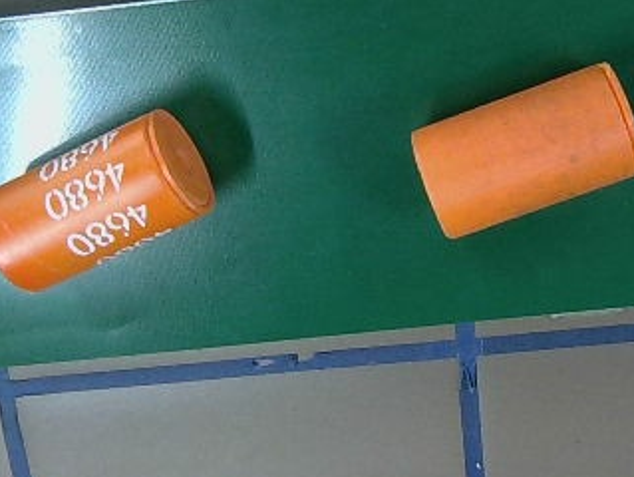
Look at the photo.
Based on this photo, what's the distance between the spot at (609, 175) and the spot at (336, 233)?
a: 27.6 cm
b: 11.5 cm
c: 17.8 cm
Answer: b
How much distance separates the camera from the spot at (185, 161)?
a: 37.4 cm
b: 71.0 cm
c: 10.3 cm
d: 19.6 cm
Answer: a
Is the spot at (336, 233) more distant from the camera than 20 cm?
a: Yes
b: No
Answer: a
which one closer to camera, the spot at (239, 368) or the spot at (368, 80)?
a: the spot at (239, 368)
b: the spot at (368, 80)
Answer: b
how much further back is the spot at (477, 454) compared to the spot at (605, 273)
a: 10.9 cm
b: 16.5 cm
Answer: a
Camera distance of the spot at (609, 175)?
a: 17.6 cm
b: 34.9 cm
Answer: b
